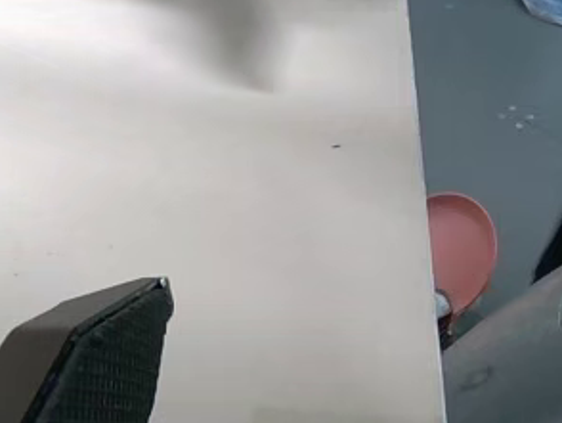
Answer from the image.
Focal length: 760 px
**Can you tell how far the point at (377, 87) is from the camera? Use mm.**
197 mm, roughly.

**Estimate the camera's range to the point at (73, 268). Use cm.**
14.6 cm, roughly.

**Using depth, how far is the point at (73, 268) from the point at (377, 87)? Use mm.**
It comes to 92 mm.

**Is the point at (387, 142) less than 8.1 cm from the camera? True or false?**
False.

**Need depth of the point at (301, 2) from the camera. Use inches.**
8.9 in, roughly.

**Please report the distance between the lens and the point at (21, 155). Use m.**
0.171 m or so.

